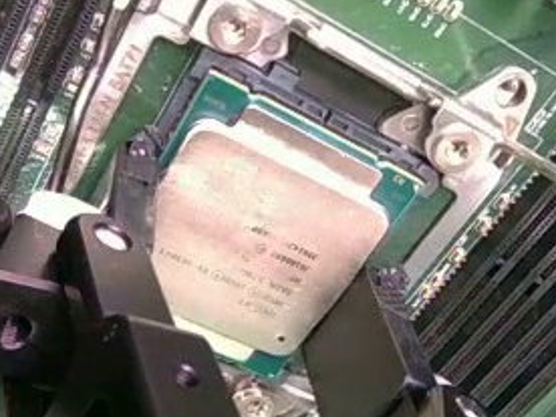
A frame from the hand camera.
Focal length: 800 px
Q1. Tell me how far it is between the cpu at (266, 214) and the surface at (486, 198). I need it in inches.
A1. That's roughly 1.8 inches.

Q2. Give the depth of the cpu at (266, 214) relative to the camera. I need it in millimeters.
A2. That's 147 millimeters.

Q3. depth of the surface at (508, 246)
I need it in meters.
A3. It's roughly 0.164 meters from the lens.

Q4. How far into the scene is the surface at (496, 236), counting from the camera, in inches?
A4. Depth: 6.5 inches.

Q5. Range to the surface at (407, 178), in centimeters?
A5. 15.2 centimeters.

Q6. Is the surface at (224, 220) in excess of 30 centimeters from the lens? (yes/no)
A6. no

